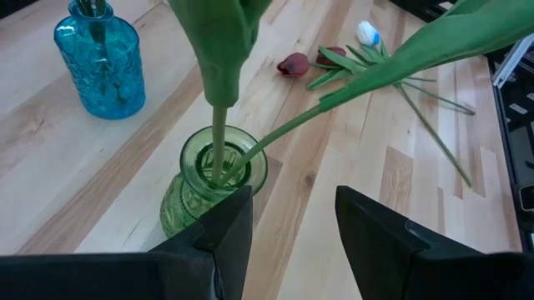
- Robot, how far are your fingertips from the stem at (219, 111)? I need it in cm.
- 4.7 centimetres
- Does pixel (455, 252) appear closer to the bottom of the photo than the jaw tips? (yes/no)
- yes
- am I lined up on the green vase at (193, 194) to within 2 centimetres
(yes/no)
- no
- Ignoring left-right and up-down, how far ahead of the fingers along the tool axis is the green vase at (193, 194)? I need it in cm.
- 3.2 centimetres
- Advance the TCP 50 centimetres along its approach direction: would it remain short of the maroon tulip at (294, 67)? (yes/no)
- no
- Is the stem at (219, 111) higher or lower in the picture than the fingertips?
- higher
